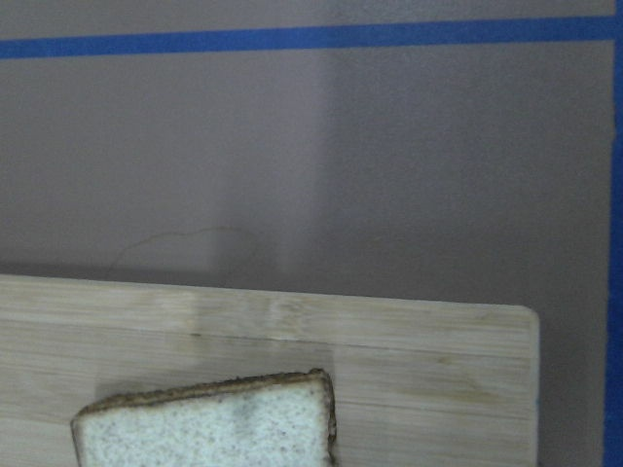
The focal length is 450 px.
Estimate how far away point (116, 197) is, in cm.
22.0
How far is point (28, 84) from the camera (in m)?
0.231
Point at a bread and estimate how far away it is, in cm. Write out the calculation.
Position in the image: (274, 420)
Edges: (74, 417), (334, 417)
Apparent span = 334 - 74 = 260 px
True span ~ 10.8 cm
Depth = focal length * true span / apparent span = 450 * 10.8 / 260 = 18.7 cm
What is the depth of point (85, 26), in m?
0.226
